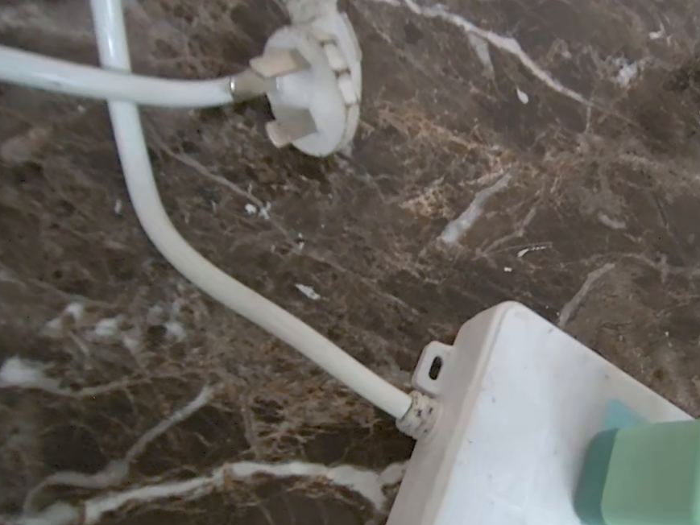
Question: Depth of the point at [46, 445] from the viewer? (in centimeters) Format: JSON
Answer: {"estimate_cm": 14.2}

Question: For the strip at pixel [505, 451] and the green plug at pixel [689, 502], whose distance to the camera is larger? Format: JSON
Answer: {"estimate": "strip"}

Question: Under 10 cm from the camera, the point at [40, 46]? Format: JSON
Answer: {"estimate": false}

